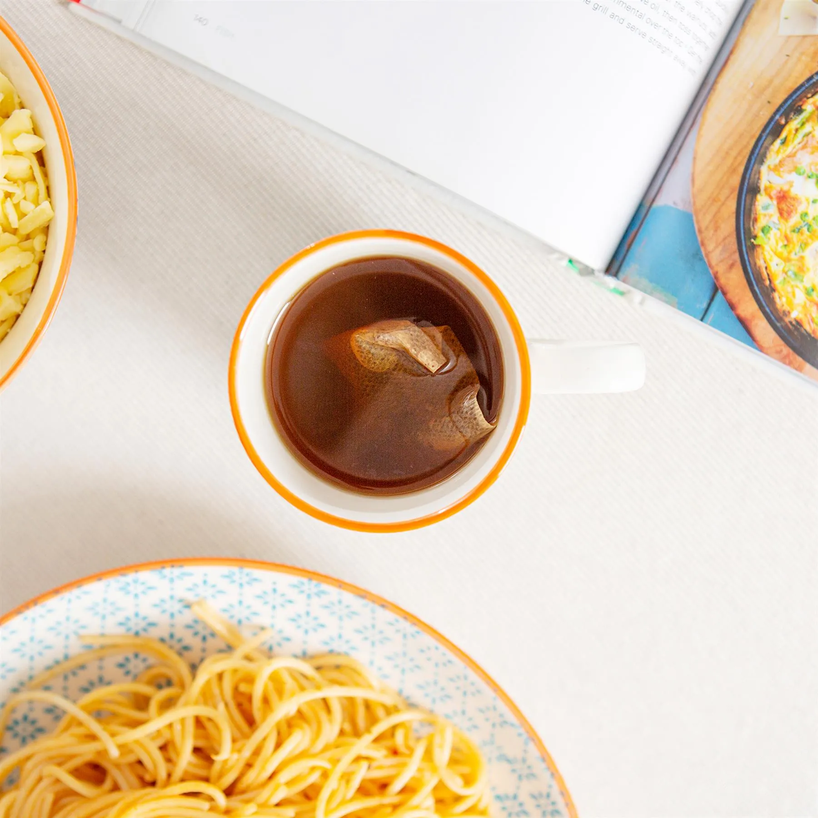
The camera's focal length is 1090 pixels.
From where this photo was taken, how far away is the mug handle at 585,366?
About 31.2 centimeters.
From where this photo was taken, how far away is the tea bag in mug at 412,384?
About 34.6 centimeters.
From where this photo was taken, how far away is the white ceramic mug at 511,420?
About 32.0 centimeters.
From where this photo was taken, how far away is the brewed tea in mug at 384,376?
About 34.6 centimeters.
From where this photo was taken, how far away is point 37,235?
About 32.9 centimeters.
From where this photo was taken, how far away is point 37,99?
About 32.1 centimeters.
